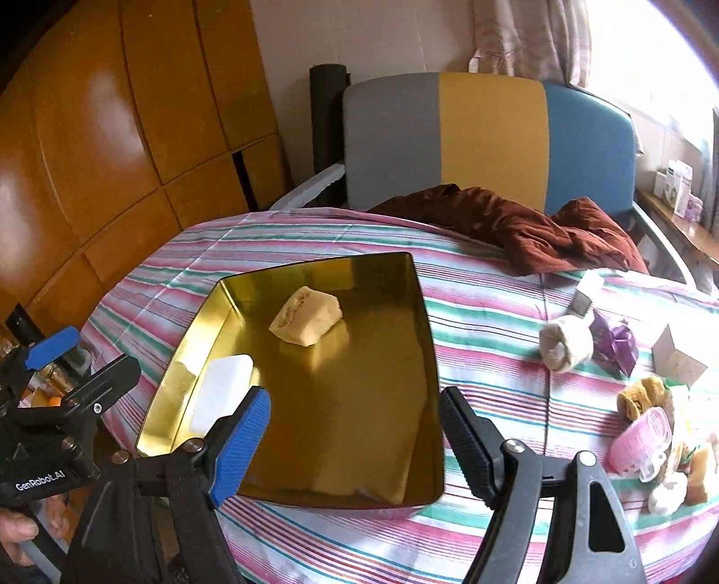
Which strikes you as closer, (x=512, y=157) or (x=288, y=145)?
(x=512, y=157)

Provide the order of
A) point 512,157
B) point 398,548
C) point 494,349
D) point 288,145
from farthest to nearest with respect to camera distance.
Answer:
point 288,145 > point 512,157 > point 494,349 > point 398,548

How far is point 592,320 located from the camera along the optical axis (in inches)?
10.70

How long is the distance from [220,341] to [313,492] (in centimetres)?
22.9

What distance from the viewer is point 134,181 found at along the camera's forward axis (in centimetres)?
62.3

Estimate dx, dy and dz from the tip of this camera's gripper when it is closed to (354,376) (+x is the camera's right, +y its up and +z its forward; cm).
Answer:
(0.0, -3.0, 15.8)

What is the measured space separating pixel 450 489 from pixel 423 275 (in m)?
0.285

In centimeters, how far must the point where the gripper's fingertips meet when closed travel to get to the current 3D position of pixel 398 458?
12.9

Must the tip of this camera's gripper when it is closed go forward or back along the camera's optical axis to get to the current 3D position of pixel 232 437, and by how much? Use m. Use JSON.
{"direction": "back", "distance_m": 0.053}

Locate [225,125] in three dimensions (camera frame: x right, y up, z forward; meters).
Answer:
(-0.531, 0.782, 0.860)

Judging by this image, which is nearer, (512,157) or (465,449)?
(465,449)

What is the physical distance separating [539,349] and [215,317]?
1.296ft

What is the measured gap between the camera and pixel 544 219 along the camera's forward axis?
331 millimetres

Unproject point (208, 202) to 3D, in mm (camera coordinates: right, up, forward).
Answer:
(-579, 442, 927)

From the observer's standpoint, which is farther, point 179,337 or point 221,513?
point 179,337

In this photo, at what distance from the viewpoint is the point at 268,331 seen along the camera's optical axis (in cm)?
35.7

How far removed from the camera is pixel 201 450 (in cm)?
6.7

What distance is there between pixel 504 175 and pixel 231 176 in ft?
3.399

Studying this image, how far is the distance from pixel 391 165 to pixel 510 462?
981 mm

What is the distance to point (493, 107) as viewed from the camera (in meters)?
0.543

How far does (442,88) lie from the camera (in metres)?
0.552

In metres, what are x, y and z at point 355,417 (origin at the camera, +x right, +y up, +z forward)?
(0.001, -0.099, 0.252)

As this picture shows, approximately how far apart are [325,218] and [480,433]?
57.9 centimetres

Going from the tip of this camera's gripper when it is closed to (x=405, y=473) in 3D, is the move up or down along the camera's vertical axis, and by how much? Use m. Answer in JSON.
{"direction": "down", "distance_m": 0.099}

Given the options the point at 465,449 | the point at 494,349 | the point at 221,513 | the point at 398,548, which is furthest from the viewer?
the point at 494,349

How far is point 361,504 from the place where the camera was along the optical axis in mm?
189

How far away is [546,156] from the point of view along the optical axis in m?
0.580
